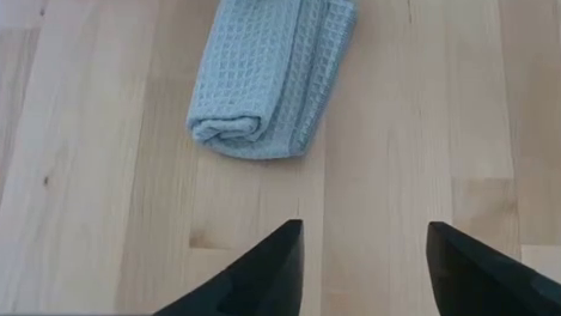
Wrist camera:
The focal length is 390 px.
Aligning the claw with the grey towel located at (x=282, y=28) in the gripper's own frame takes 4 cm left and 6 cm up.
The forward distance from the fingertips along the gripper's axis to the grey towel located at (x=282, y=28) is 19 cm.
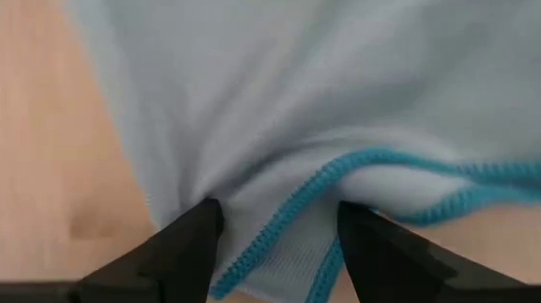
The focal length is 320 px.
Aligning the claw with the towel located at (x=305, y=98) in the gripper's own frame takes 1 cm right and 4 cm up.
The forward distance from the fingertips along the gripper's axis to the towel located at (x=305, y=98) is 1 cm.
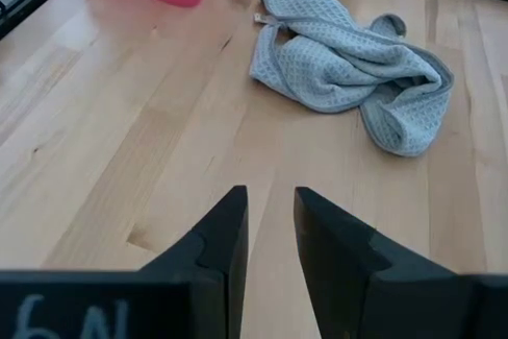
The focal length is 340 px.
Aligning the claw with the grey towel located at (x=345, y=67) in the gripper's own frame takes 11 cm right and 1 cm up.
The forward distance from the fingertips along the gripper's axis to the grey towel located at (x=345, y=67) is 27 cm.
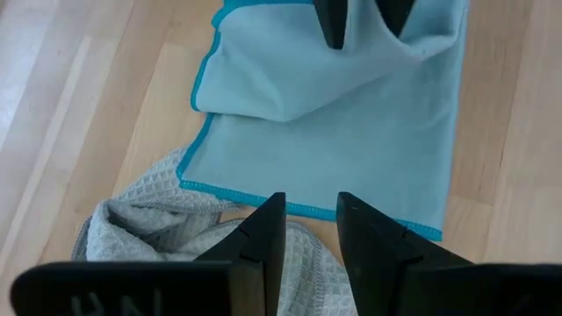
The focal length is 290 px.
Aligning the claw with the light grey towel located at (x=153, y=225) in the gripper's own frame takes 10 cm left and 6 cm down.
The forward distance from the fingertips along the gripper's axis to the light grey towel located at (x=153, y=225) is 8 cm.
